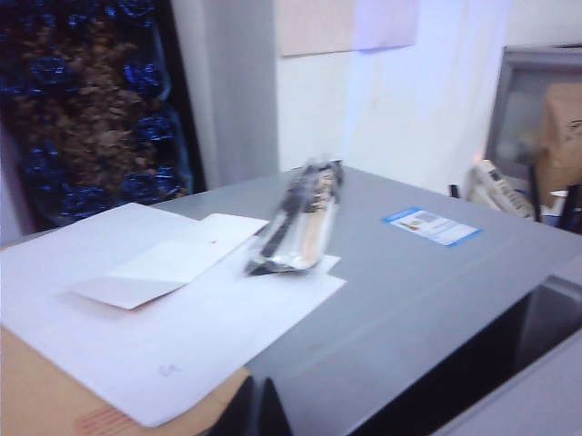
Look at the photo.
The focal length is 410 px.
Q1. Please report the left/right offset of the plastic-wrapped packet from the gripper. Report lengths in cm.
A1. 0.3 centimetres right

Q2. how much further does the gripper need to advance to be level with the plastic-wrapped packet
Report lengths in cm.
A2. 17.8 centimetres

